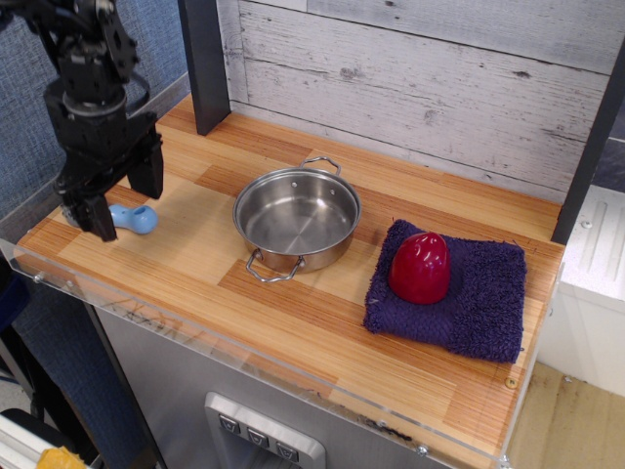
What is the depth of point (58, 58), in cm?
36.5
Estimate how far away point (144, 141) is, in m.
0.454
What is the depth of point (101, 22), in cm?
34.5
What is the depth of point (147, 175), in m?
0.473
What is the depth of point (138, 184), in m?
0.487
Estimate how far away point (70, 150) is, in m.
0.423
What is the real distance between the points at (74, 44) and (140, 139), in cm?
9.5
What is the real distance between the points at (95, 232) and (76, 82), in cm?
12.3
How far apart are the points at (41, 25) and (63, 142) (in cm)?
9.3
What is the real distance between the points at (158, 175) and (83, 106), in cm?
10.0
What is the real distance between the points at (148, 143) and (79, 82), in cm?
8.7
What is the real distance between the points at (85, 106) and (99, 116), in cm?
1.1
